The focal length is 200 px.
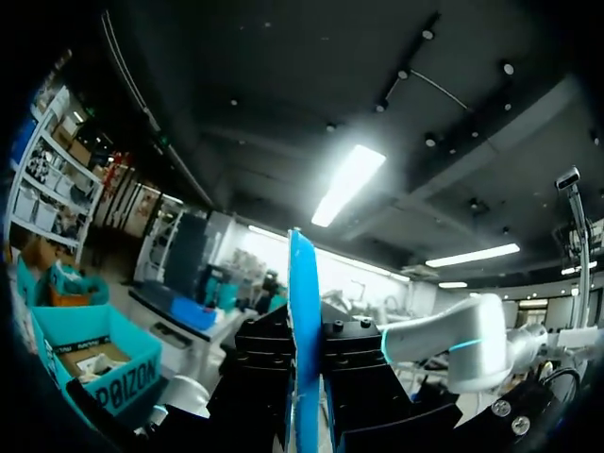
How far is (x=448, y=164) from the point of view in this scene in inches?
64.40

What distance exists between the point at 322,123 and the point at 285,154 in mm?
830

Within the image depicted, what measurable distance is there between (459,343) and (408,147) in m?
2.347

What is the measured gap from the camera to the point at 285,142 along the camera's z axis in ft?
8.732

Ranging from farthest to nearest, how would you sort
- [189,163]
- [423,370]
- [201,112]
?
[189,163] → [201,112] → [423,370]

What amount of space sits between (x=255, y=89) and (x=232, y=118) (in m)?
0.722

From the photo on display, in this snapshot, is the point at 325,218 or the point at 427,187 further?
the point at 325,218

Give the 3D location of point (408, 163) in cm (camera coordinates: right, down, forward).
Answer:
(129.4, -88.6, 224.2)

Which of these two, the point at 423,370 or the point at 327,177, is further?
the point at 327,177

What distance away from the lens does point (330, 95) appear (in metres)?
1.734

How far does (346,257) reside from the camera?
4824mm

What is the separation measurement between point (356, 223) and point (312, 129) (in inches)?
79.79

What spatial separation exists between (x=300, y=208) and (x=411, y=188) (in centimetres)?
254.0

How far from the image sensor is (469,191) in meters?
2.157

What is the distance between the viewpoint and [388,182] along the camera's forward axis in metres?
2.725

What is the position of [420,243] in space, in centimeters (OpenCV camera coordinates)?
(252.0, 26.0, 397.2)

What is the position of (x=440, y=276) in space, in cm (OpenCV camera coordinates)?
(382.3, 126.3, 476.2)

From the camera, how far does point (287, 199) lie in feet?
13.769

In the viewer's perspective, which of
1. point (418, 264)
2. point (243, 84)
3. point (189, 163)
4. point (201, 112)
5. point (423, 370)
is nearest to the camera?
point (423, 370)

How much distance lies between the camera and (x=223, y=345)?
1.035m

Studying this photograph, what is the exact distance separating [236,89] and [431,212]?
319.3 cm

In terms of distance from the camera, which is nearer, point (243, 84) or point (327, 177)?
point (243, 84)

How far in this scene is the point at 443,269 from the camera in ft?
14.452
